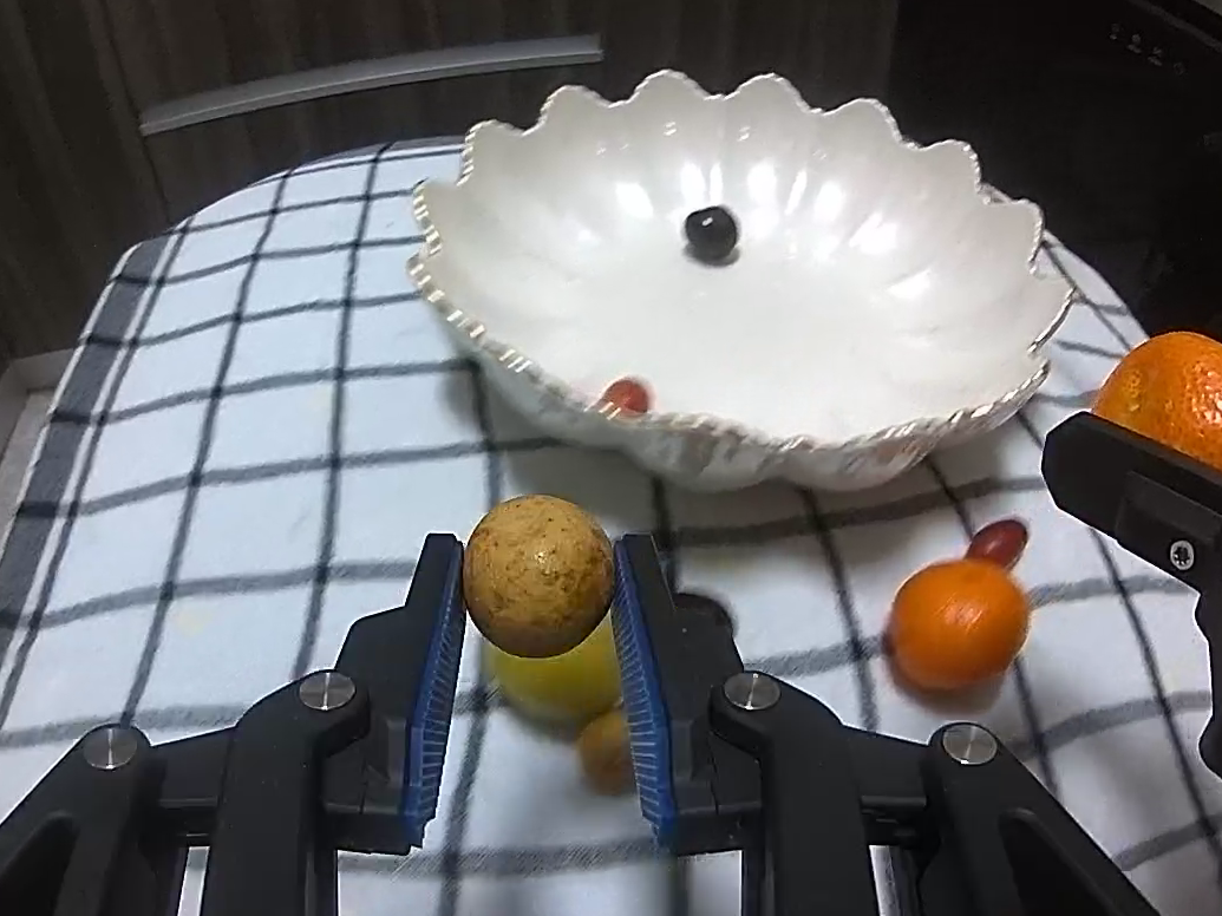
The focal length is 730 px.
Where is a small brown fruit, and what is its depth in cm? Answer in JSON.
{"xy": [535, 577], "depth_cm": 10.5}
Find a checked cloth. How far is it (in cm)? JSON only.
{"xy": [266, 423], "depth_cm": 29.7}
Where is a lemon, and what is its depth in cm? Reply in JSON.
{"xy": [561, 689], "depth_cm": 18.0}
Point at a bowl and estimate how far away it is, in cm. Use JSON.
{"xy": [876, 321], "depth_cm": 31.8}
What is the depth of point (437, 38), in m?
0.781
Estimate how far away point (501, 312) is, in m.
0.311
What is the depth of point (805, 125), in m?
0.376
